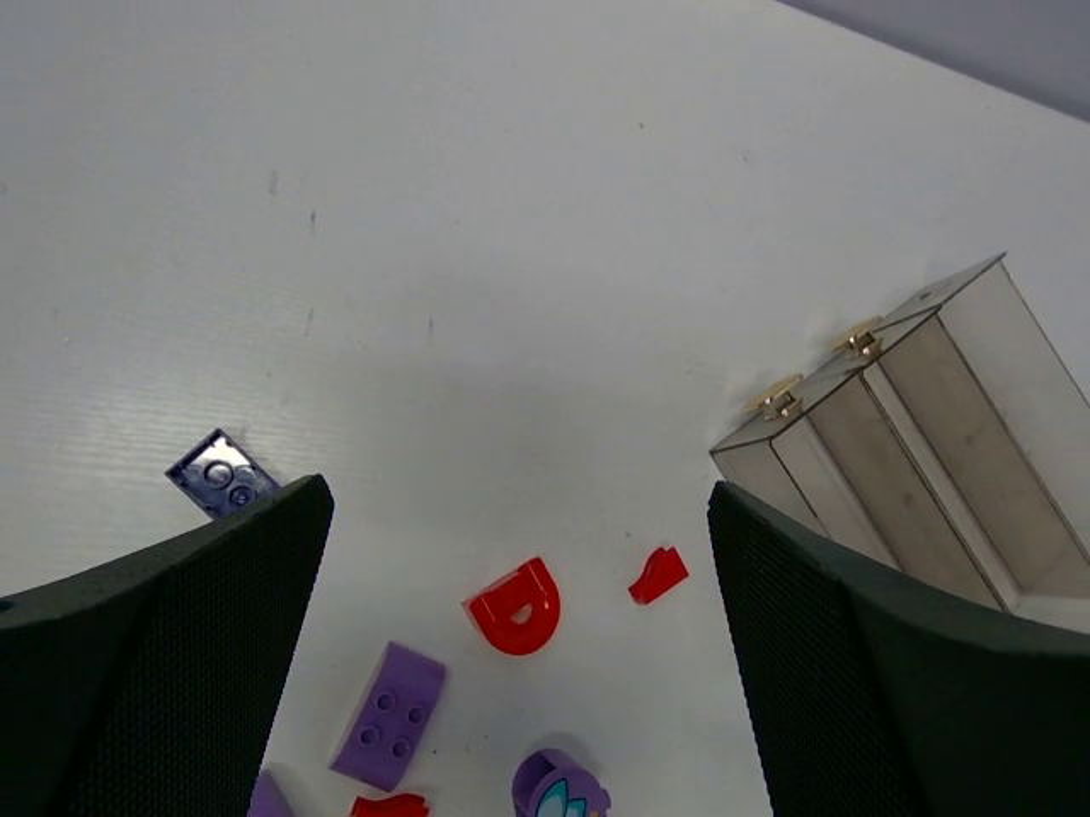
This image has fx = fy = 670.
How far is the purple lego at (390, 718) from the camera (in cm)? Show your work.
Real span ≈ 3.2 cm
Edge pixels: (361, 704), (421, 733)
Span in the image = √((421 − 361)² + (733 − 704)²) = 67 px
Depth = focal length × real span / span in the image = 670 × 3.2 / 67 = 32.0 cm
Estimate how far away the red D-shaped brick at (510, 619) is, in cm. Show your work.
Real span ≈ 4.5 cm
Edge pixels: (486, 636), (556, 589)
Span in the image = √((556 − 486)² + (636 − 589)²) = 84 px
Depth = focal length × real span / span in the image = 670 × 4.5 / 84 = 35.9 cm
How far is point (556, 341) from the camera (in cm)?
38.8
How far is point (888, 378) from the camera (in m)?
0.46
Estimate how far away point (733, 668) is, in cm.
38.6
